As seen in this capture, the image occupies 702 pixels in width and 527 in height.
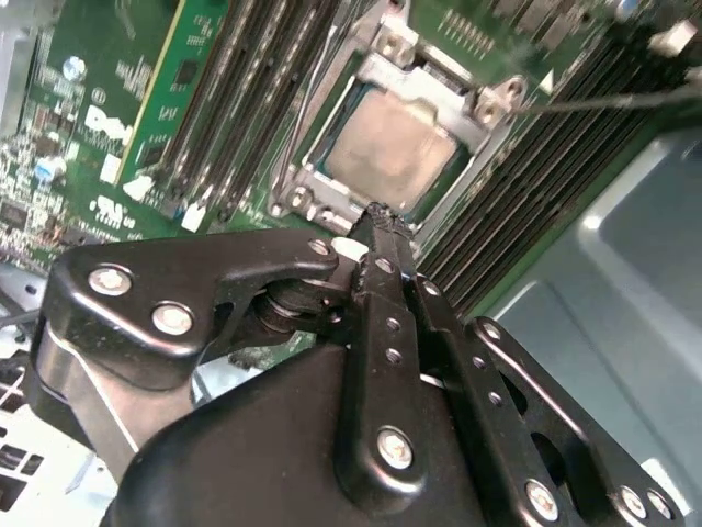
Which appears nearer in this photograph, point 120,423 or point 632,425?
point 120,423

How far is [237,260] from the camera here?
0.299 feet

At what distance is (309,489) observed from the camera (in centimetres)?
5.8

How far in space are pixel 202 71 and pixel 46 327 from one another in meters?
0.124

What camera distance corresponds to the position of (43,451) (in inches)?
8.45

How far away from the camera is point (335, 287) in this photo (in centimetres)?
11.2

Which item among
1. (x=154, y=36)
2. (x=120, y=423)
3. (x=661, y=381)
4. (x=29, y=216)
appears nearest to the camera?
(x=120, y=423)

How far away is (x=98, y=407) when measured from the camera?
0.063m

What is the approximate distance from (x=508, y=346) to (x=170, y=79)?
0.441 ft

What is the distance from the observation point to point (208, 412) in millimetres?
62

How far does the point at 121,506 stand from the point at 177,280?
3.7 cm

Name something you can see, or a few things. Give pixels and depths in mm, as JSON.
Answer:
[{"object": "thin lever rod", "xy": [592, 101], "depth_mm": 170}, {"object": "grey metal cpu cover", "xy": [477, 146], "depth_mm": 175}]

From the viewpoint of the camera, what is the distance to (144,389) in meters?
0.066

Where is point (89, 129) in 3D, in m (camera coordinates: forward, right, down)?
(0.177, -0.106, -0.054)

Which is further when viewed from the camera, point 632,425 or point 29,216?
point 29,216

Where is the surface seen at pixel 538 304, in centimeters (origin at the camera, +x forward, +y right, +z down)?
(19.8, 8.6, 2.0)

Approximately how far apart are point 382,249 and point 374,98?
6.4 cm

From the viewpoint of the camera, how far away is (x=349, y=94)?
167 mm
